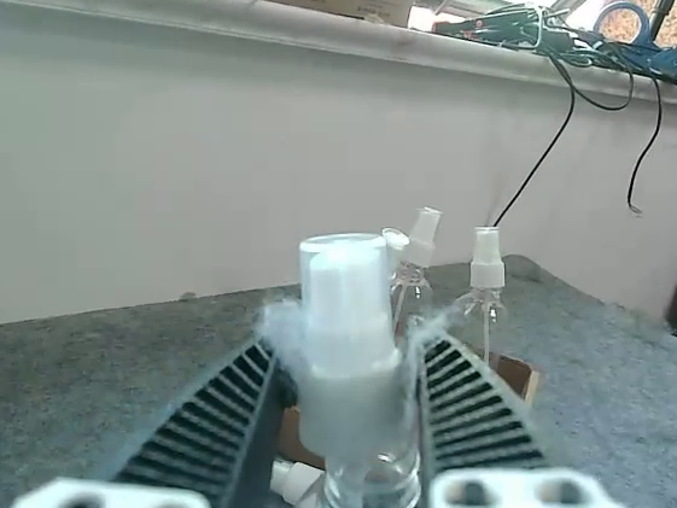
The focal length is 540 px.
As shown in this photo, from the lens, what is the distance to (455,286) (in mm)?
660

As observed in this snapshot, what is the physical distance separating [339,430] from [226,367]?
0.093ft

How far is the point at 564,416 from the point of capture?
1.494ft

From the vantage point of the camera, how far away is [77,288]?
0.435 m

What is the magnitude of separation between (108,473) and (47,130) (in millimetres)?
365

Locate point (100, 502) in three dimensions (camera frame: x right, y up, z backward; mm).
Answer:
(-32, -33, -73)

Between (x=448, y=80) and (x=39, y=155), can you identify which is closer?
(x=39, y=155)

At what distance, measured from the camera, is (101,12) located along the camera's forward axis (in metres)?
0.366

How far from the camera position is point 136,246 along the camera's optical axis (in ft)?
1.481

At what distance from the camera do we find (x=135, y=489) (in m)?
0.080

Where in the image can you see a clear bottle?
(368, 489)

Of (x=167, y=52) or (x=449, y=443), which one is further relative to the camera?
(x=167, y=52)

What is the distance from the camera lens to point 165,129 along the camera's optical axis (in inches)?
16.82

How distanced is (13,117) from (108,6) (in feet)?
0.323

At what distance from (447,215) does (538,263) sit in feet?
0.738

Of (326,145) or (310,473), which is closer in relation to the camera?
(310,473)

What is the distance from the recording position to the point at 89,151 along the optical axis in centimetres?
40.2

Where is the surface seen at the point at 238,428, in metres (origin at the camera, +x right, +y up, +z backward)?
(-0.018, -0.031, -0.096)
